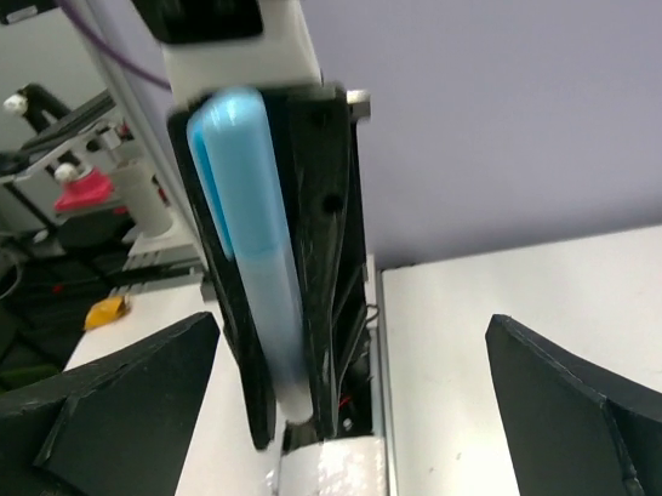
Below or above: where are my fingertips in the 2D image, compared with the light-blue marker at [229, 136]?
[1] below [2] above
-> 1
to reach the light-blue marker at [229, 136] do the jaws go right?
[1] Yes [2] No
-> 2
